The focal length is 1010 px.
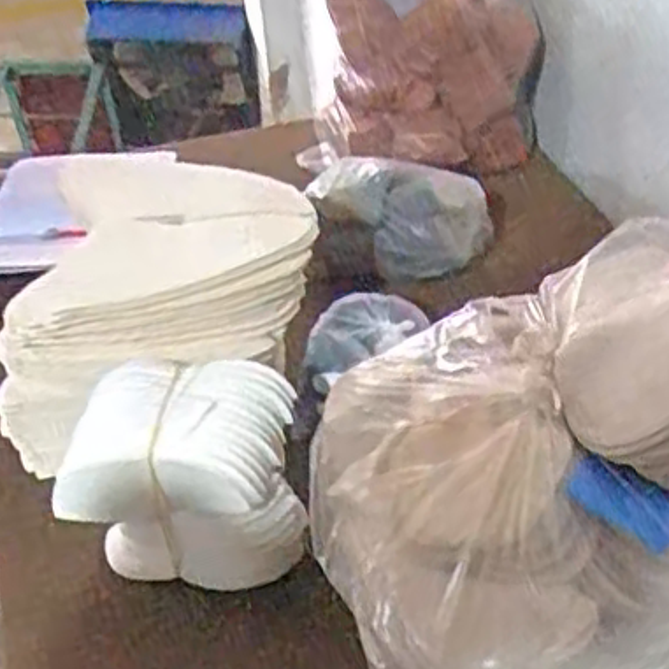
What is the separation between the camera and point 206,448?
29.14 inches

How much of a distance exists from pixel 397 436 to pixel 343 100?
67.7 centimetres

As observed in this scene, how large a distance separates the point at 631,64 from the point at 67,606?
0.926 metres

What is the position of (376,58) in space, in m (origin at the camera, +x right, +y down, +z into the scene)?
(0.046, -0.299, 1.101)

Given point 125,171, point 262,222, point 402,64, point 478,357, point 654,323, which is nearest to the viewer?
point 654,323

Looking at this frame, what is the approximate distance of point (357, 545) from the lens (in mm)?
638

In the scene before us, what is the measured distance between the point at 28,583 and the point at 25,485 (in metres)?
0.136

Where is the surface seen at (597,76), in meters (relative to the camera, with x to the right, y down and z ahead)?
(0.308, -0.302, 1.164)

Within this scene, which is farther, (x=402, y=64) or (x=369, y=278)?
(x=402, y=64)

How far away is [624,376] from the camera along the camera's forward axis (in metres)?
0.624

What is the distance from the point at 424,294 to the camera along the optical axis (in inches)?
43.11

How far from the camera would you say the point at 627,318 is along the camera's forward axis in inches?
26.17

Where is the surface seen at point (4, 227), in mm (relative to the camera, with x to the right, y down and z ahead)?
(-392, -128, 1253)

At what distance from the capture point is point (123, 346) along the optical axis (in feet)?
2.782

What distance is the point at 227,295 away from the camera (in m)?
0.823

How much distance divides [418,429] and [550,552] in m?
0.129

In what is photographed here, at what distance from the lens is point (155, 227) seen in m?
0.891

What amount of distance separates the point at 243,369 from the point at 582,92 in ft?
2.102

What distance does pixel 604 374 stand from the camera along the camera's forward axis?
24.82 inches

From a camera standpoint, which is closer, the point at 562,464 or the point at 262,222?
the point at 562,464

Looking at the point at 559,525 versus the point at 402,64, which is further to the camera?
the point at 402,64

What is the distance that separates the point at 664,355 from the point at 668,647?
0.177 m

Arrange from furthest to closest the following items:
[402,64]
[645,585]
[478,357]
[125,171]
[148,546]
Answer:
[402,64] > [125,171] > [148,546] > [478,357] > [645,585]
